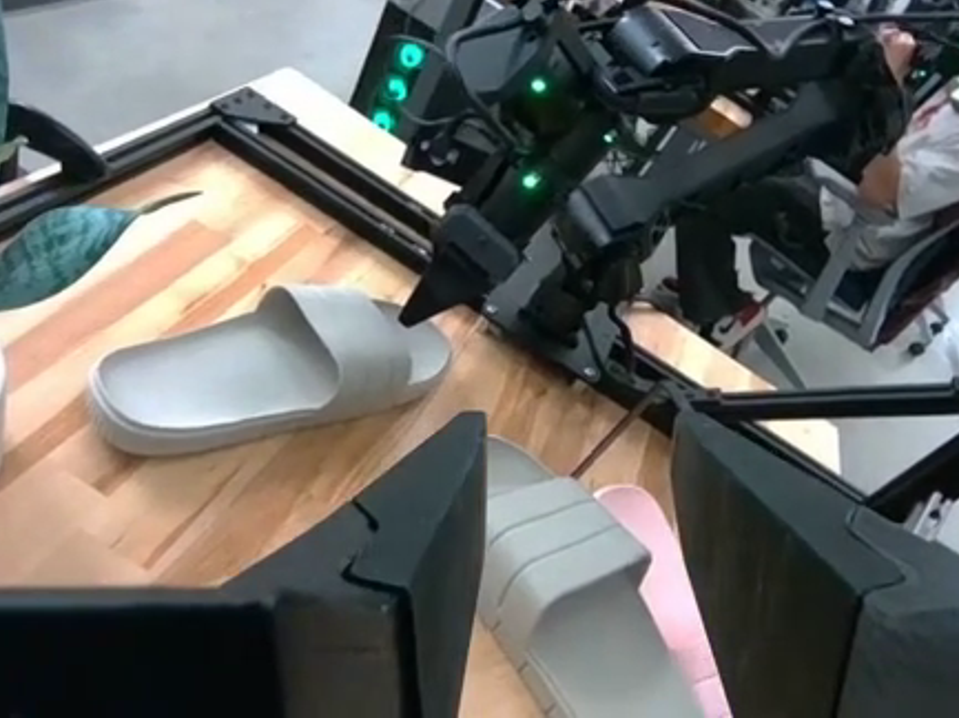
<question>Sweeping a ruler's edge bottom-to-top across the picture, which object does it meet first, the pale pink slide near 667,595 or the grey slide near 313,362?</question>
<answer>the pale pink slide</answer>
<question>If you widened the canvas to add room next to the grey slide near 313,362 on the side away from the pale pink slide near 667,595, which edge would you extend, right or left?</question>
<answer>left</answer>
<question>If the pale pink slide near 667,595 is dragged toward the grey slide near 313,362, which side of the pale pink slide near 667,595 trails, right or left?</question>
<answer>right</answer>
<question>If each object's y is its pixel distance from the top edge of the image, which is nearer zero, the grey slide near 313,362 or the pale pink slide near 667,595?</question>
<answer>the grey slide</answer>
